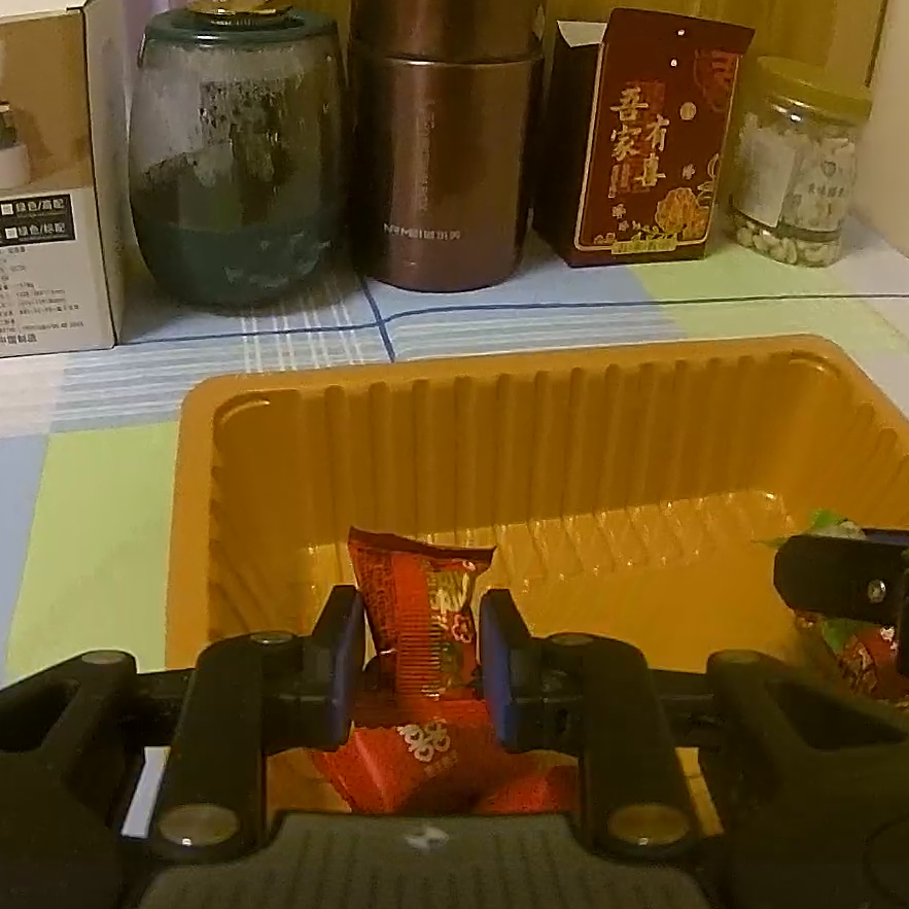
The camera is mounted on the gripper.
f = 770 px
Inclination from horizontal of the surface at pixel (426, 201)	83°
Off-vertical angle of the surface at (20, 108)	0°
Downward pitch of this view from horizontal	41°
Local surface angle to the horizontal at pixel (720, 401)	76°
